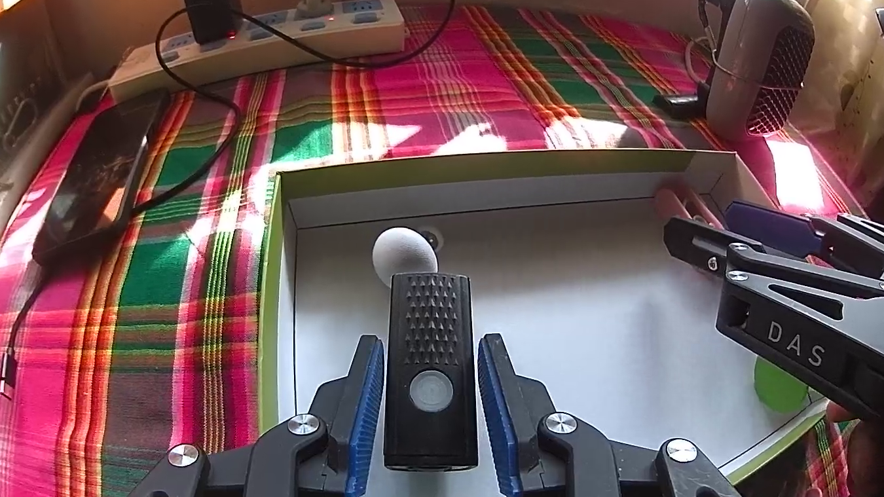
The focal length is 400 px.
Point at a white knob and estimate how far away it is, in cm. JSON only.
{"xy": [401, 249], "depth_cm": 14.2}
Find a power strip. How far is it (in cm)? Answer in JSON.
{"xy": [357, 27], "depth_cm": 26.8}
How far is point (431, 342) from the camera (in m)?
0.12
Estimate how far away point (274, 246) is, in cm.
13.3
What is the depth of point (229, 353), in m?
0.14
